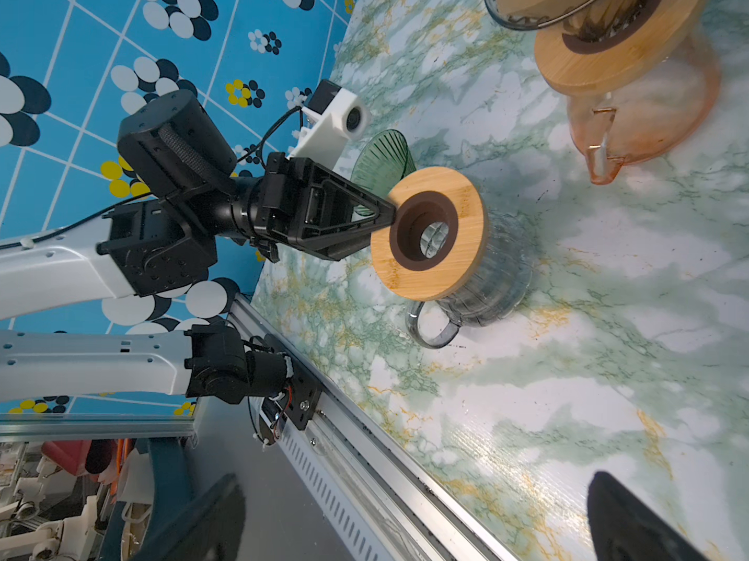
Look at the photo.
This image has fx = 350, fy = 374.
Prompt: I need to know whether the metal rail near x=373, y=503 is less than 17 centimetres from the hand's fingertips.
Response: no

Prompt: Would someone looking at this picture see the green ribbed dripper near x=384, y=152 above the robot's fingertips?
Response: Yes.

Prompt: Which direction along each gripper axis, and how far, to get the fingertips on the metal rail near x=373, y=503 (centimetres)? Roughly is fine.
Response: It's 4 centimetres left, 28 centimetres down and 19 centimetres forward.

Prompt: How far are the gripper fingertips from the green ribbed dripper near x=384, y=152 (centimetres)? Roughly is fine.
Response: I'd put it at 38 centimetres.

